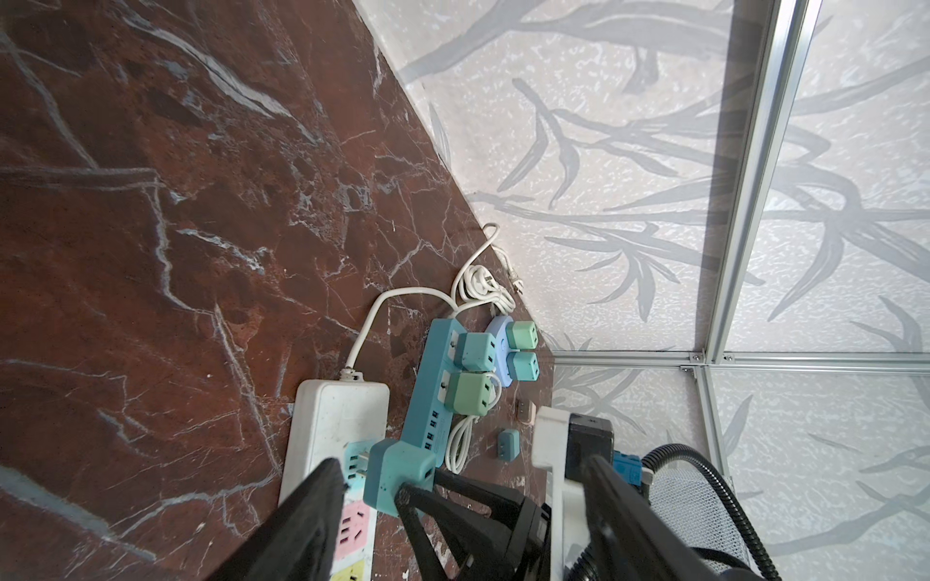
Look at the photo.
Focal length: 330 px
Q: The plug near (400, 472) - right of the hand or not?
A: No
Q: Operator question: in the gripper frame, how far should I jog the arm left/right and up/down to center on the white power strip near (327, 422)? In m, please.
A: 0.101 m to the left and 0.108 m down
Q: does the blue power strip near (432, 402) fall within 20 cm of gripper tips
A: No
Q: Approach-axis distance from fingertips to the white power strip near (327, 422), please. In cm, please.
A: ~11.8 cm
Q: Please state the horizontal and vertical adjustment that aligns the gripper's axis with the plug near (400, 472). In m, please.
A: 0.043 m to the left and 0.125 m down
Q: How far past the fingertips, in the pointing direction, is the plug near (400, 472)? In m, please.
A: ~0.092 m
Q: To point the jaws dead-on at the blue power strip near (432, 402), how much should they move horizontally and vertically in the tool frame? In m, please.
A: 0.031 m to the left and 0.182 m down
